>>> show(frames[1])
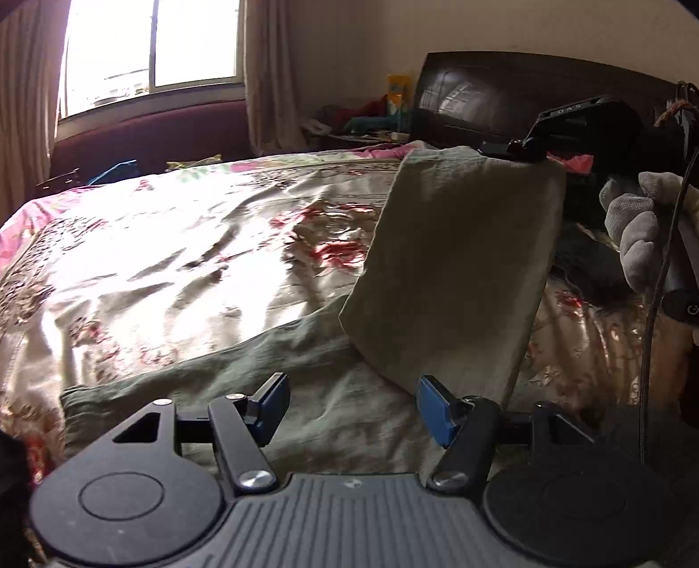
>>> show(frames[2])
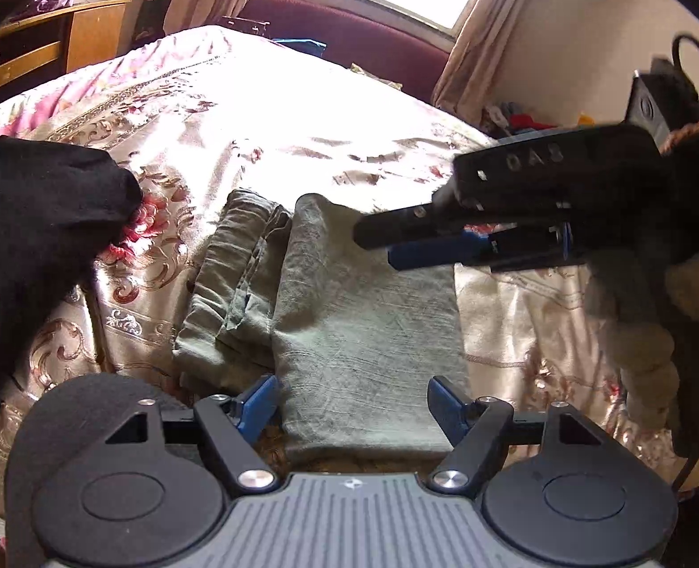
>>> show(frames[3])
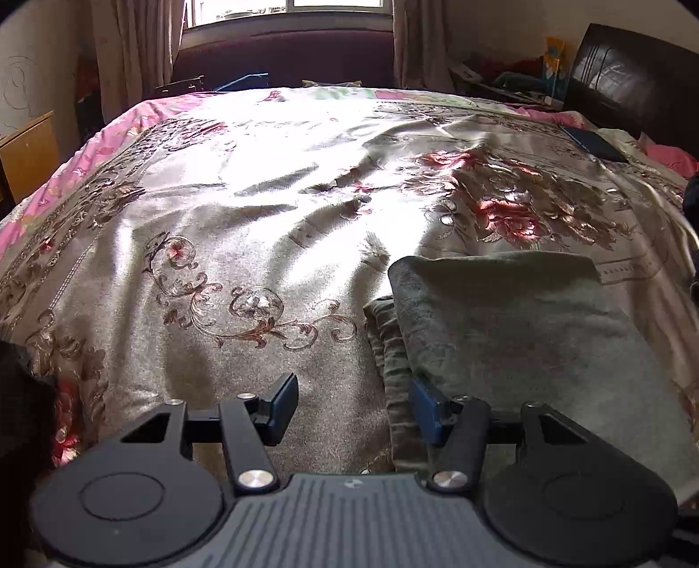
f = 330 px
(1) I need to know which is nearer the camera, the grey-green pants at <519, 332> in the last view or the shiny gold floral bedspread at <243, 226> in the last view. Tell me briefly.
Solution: The grey-green pants sits closer.
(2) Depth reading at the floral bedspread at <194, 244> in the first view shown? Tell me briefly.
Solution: Close to 49.7cm.
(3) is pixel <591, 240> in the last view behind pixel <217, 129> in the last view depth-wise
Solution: Nope
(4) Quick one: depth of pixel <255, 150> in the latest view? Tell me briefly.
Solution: Around 46.2cm.
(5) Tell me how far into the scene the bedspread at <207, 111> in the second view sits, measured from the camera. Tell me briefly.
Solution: Close to 41.4cm.
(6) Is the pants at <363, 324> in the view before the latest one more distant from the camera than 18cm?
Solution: Yep
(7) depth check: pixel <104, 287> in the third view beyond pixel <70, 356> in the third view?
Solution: Yep
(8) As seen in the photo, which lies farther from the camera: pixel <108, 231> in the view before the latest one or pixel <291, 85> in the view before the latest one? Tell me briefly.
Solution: Pixel <291, 85> in the view before the latest one sits farther back.
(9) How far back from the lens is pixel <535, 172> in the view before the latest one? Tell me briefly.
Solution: Maybe 9.5cm.
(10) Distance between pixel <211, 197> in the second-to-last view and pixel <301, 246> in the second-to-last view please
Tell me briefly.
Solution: ~12.6cm
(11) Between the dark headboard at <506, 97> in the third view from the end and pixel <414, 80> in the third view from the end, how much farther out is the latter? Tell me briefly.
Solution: About 51.4cm further away.
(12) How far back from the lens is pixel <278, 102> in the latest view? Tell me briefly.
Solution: I'd say 76.3cm.
